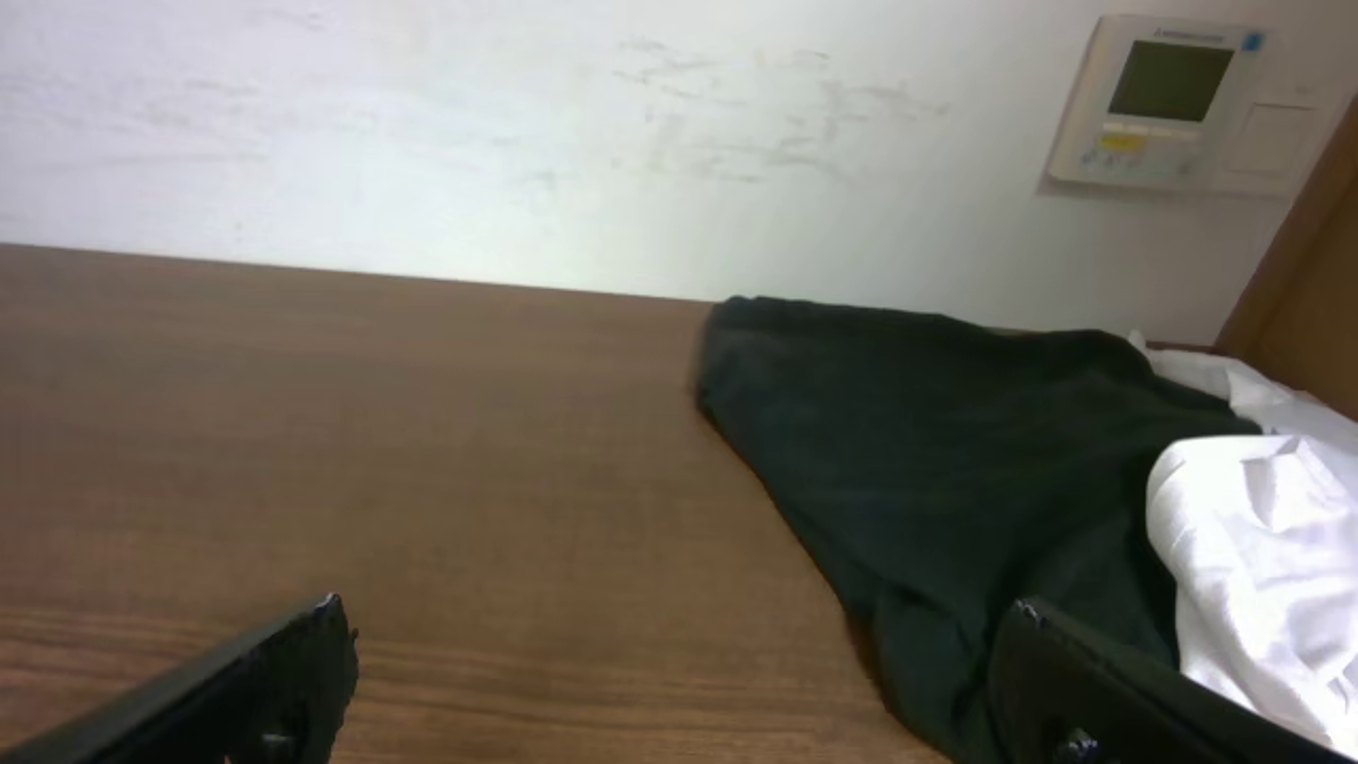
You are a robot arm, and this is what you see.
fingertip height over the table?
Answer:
About 17.4 centimeters.
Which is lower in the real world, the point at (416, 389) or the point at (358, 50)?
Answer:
The point at (416, 389).
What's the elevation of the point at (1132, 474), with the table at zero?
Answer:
About 5.0 centimeters.
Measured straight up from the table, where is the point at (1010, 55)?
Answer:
About 22.7 centimeters.
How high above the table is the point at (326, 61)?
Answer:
About 17.6 centimeters.
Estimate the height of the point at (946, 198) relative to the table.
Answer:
About 10.9 centimeters.
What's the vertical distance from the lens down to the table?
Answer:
About 25.1 centimeters.
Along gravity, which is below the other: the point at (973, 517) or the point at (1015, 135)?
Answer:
The point at (973, 517).
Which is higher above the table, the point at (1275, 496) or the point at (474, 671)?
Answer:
The point at (1275, 496).
